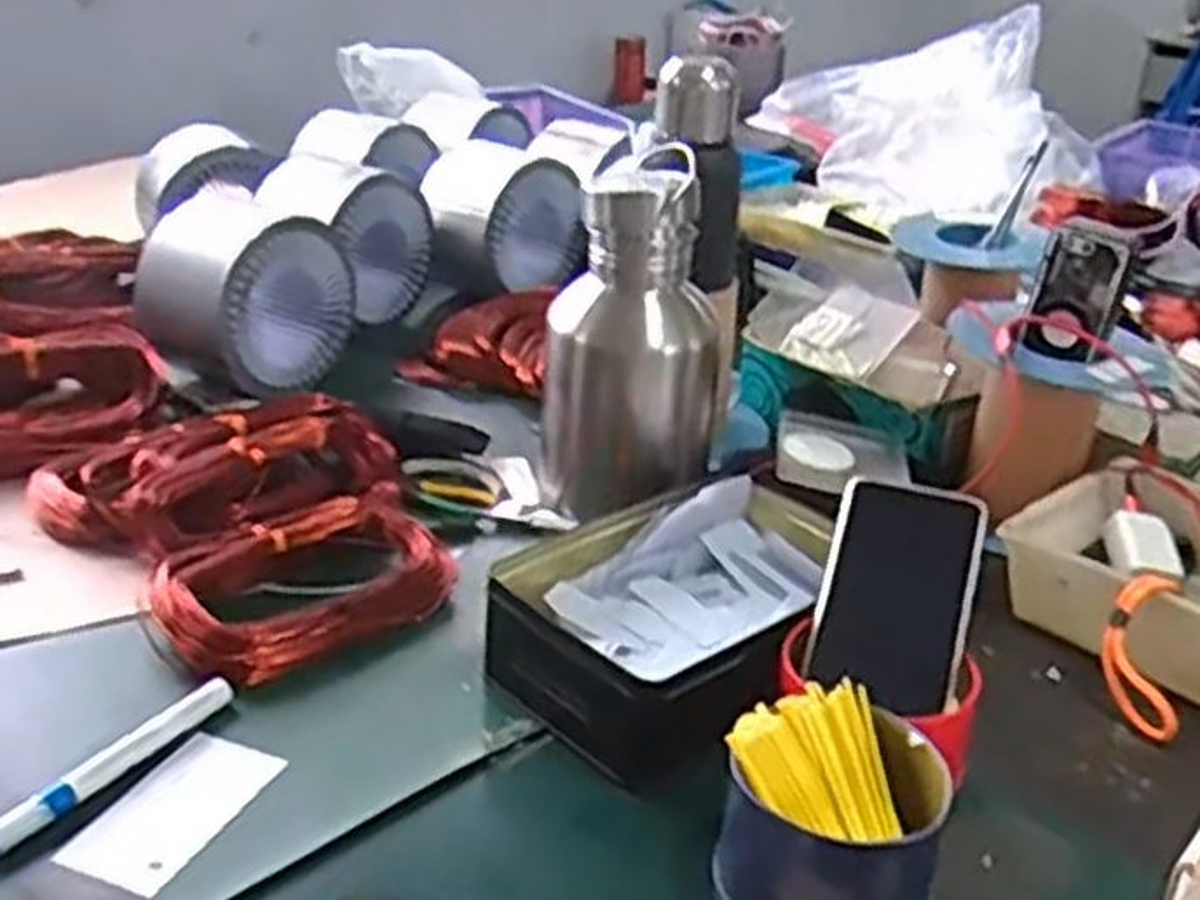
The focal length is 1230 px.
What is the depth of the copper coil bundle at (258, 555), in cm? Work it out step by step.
Opposite edges: (163, 639), (434, 538)
Actual size: about 17.9 cm
Size in the image = sqrt((434 - 163)^2 + (639 - 538)^2) = 289 px
Depth = focal length * actual size / size in the image = 1230 * 17.9 / 289 = 76.2 cm
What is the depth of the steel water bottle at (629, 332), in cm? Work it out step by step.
Opposite edges: (646, 153), (643, 500)
Actual size: about 24.0 cm
Size in the image = sqrt((646 - 643)^2 + (500 - 153)^2) = 347 px
Depth = focal length * actual size / size in the image = 1230 * 24.0 / 347 = 85.1 cm
